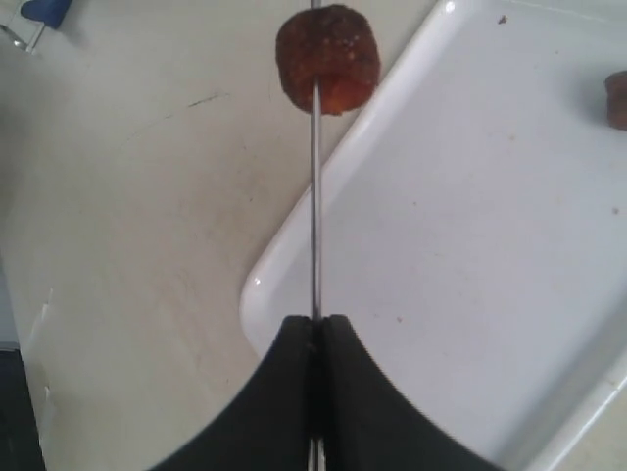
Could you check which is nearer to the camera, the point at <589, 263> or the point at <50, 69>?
The point at <589, 263>.
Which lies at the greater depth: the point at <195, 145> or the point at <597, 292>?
The point at <195, 145>.
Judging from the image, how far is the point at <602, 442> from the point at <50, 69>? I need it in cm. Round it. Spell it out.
Ninety-eight centimetres.
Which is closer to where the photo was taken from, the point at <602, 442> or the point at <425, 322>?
The point at <602, 442>.
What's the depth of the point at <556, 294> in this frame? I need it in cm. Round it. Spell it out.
Twenty centimetres.
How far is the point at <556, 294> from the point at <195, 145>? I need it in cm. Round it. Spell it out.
Thirty-four centimetres.
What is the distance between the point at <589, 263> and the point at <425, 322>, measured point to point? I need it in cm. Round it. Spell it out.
Eight centimetres.
